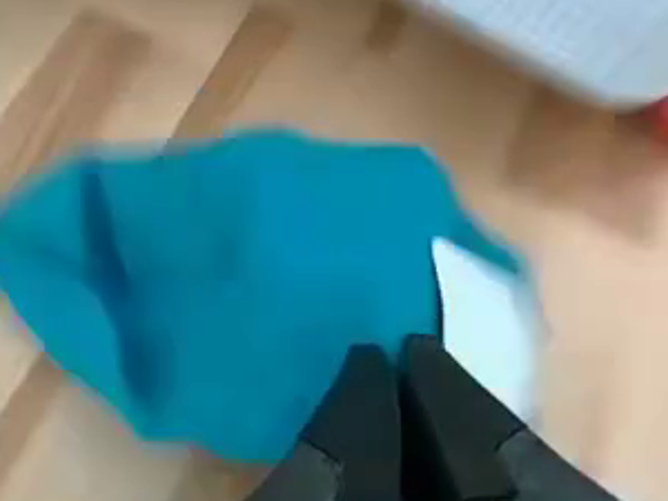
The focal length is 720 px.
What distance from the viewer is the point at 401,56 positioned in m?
0.22

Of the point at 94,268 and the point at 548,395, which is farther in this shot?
the point at 548,395

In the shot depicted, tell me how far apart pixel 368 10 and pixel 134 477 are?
15.1 cm

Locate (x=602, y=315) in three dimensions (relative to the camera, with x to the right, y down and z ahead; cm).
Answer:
(7.1, 1.7, 19.3)

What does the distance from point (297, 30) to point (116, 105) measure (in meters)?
0.06

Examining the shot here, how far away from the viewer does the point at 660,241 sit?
20.5 cm

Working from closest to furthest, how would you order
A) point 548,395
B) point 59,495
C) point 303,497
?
1. point 303,497
2. point 59,495
3. point 548,395

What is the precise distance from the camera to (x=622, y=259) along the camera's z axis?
7.91 inches

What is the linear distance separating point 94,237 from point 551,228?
4.76 inches

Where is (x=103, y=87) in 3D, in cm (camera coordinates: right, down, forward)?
(-6.5, -4.5, 19.9)

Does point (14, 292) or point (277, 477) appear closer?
point (277, 477)

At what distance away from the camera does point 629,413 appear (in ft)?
0.60

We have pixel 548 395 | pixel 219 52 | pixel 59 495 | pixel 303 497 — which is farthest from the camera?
pixel 219 52

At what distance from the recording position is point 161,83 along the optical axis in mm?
203

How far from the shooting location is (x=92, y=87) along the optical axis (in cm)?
19.9

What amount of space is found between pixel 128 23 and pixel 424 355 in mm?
154

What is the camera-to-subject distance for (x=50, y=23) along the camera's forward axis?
0.21 meters

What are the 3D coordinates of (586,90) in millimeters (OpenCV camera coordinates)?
(58, -37, 169)

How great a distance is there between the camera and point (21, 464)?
6.12 inches

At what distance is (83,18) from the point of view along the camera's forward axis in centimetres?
20.8

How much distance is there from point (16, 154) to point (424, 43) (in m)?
0.12

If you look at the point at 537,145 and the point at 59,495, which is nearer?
the point at 59,495

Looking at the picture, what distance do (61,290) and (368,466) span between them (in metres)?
0.11
